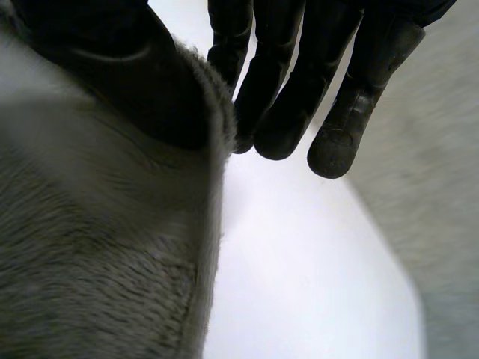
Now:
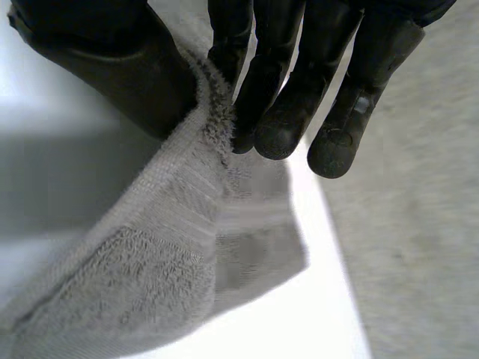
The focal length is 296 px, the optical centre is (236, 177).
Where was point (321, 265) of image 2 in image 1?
[336, 202]
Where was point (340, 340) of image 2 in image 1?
[372, 265]
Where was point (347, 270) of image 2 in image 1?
[363, 203]
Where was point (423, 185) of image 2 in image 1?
[414, 100]
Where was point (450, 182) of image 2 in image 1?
[438, 90]
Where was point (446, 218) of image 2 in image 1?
[443, 125]
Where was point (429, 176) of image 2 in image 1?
[417, 91]
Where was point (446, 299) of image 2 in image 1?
[462, 202]
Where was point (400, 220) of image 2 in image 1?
[400, 141]
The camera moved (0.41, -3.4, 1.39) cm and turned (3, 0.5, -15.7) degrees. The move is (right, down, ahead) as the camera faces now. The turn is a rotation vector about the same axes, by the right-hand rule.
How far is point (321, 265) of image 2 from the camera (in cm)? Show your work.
Same point in image 1: (336, 202)
Lens distortion: small
Without the rotation = (336, 202) rotated by (-3, -0.5, 15.7) degrees = (321, 243)
Disparity in y = 243 - 265 = -22 px
Pixels from centre = 243 - 177 = 66 px
Depth = (focal length * move down - pixels from centre * move ahead) / disparity = (296 * (-3.4) - 66 * 1.39) / (-22) = (-1006.4 - 91.74) / (-22) = -1098.14 / (-22) = 49.9 cm
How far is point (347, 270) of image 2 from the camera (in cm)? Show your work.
Same point in image 1: (363, 203)
Lens distortion: small
Without the rotation = (363, 203) rotated by (-3, -0.5, 15.7) degrees = (347, 252)
Disparity in y = 252 - 270 = -18 px
Pixels from centre = 252 - 177 = 75 px
Depth = (focal length * move down - pixels from centre * move ahead) / disparity = (296 * (-3.4) - 75 * 1.39) / (-18) = (-1006.4 - 104.25) / (-18) = -1110.65 / (-18) = 61.7 cm
